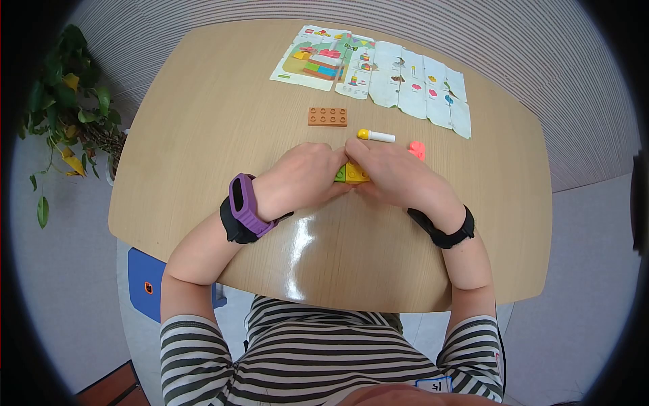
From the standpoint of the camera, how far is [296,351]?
203mm

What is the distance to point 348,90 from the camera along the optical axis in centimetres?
33.3

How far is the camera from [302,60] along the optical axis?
13.23 inches

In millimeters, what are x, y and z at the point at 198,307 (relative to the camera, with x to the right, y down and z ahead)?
(-163, 131, 201)

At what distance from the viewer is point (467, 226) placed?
0.204m

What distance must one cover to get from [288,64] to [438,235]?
0.391m

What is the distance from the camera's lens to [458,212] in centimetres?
20.5

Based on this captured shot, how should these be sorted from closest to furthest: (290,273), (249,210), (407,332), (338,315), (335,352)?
(249,210) < (335,352) < (290,273) < (338,315) < (407,332)

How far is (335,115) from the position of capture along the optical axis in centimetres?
31.6

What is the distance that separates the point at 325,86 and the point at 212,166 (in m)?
0.242

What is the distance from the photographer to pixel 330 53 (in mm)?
343

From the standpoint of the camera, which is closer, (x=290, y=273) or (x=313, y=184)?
(x=313, y=184)

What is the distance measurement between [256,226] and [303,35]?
423 millimetres

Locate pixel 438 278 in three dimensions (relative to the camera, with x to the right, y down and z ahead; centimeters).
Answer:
(19.1, 12.8, 30.9)

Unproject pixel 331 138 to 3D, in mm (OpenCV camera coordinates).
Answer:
(6, -105, 324)

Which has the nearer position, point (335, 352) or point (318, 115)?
point (335, 352)

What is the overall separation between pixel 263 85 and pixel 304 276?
0.340 meters

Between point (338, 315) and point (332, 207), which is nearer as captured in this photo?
point (332, 207)

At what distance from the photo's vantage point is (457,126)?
0.343m

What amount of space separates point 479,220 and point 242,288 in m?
0.441

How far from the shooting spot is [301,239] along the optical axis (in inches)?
11.85

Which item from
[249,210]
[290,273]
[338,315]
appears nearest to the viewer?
[249,210]

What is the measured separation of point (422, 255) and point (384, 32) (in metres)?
0.497
